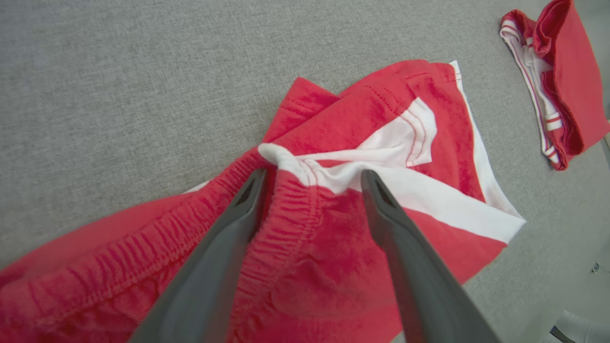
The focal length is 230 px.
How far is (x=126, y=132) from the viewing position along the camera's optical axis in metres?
0.115

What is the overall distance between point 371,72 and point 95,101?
0.557 ft

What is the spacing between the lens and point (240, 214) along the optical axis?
0.082 metres

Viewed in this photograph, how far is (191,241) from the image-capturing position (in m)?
0.106

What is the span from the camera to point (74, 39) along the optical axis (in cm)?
11.7

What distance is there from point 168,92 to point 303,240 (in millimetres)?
106

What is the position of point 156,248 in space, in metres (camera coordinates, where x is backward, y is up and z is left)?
(-0.102, -0.038, 0.066)

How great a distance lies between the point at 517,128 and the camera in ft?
0.733

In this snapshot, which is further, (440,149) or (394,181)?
(440,149)

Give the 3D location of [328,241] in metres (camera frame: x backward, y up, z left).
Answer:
(-0.115, -0.039, -0.012)

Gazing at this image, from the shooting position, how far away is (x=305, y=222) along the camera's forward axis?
10.6 centimetres

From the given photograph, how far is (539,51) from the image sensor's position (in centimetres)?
22.8

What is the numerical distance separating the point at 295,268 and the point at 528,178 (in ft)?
0.809

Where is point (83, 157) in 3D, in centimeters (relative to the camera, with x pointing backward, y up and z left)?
(-10.7, 0.3, 10.6)

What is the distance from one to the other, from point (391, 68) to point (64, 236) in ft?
0.697

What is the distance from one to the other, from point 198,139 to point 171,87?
0.108ft

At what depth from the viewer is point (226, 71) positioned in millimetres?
138

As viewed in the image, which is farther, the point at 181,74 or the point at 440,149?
the point at 440,149

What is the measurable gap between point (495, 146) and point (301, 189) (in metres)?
0.202

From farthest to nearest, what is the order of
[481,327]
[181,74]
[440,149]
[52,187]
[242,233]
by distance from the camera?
[440,149] → [181,74] → [52,187] → [242,233] → [481,327]

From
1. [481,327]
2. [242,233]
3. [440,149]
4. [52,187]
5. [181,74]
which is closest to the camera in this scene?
[481,327]

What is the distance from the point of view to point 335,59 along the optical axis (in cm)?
16.4

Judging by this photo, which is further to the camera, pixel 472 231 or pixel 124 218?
pixel 472 231
